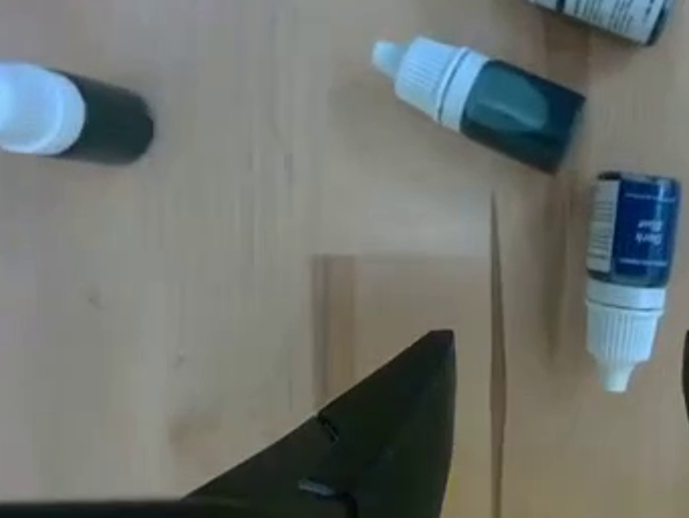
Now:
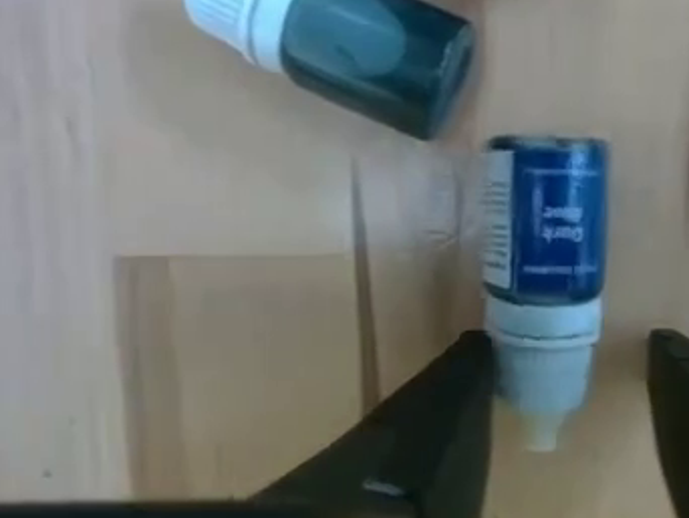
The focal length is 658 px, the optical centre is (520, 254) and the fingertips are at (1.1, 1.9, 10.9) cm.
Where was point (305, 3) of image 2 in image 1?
[481, 84]
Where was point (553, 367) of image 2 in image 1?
[630, 330]
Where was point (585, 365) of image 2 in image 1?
[652, 331]
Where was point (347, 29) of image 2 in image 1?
[510, 102]
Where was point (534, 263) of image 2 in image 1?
[628, 256]
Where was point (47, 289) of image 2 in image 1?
[262, 278]
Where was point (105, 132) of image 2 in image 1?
[316, 167]
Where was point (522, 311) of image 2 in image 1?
[615, 289]
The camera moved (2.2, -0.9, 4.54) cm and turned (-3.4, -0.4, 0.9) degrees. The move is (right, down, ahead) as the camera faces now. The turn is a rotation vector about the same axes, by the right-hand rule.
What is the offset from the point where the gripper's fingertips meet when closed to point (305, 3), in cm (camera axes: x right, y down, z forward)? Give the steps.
In image 1: (481, 84)
Lens distortion: small
Corrected for the turn = (481, 84) rotated by (3.4, 0.4, -0.9) degrees = (482, 42)
Parallax in x = 482 - 305 = 177 px
Pixels from centre = 482 - 520 = -38 px
Depth = (focal length * move right - pixels from centre * move ahead) / parallax = (658 * 2.2 - (-38) * 4.54) / 177 = (1447.6 - (-172.52)) / 177 = 1620.12 / 177 = 9.2 cm
Right of the camera = (x - centre x) * depth / focal length = (305 - 520) * 9.2 / 658 = -3.0 cm
Down from the camera = (y - centre y) * depth / focal length = (3 - 254) * 9.2 / 658 = -3.5 cm
Offset = (right, down, depth) - fingertips = (-3.0, -3.5, 9.2) - (1.1, 1.9, 10.9) = (-4.1, -5.4, -1.7) cm
Would closing now pinch that exact spot? no
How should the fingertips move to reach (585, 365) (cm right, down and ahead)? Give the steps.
In image 1: (652, 331)
Lens distortion: small
Corrected for the turn = (652, 331) rotated by (3.4, 0.4, -0.9) degrees = (657, 290)
Parallax in y = 290 - 365 = -75 px
Pixels from centre = 290 - 254 = 36 px
Depth = (focal length * move down - pixels from centre * move ahead) / parallax = (658 * (-0.9) - 36 * 4.54) / (-75) = (-592.2 - 163.44) / (-75) = -755.64 / (-75) = 10.1 cm
Right of the camera = (x - centre x) * depth / focal length = (585 - 520) * 10.1 / 658 = 1.0 cm
Down from the camera = (y - centre y) * depth / focal length = (365 - 254) * 10.1 / 658 = 1.7 cm
Offset = (right, down, depth) - fingertips = (1.0, 1.7, 10.1) - (1.1, 1.9, 10.9) = (-0.1, -0.2, -0.8) cm
Would closing now pinch that exact spot? yes
